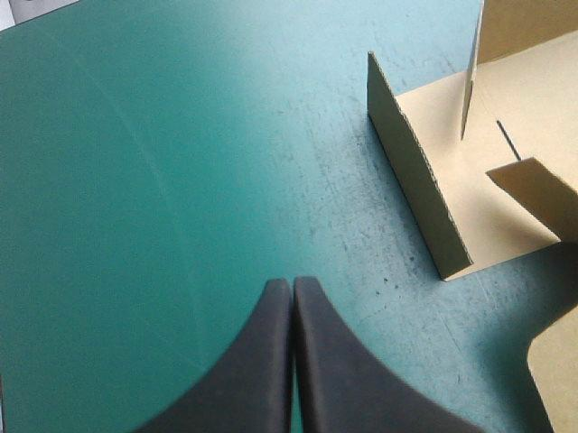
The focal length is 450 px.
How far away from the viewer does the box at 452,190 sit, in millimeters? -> About 408 mm
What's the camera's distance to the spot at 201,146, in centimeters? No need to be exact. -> About 47 cm
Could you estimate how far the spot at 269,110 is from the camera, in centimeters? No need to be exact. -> About 47 cm
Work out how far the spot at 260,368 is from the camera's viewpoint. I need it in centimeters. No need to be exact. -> About 8 cm
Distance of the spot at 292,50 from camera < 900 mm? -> Yes
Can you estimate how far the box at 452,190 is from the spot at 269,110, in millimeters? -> About 198 mm
